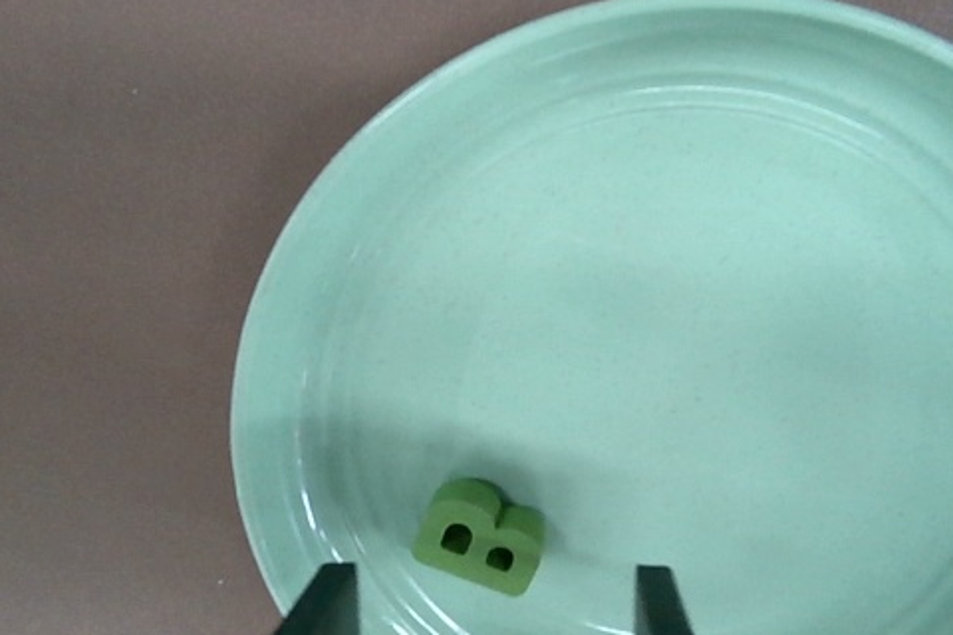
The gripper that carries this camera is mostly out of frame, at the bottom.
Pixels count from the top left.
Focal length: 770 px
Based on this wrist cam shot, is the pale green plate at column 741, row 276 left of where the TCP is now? no
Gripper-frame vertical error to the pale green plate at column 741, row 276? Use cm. Move 7.5 centimetres up.
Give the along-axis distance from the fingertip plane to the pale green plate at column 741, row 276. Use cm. 1.5 centimetres more.
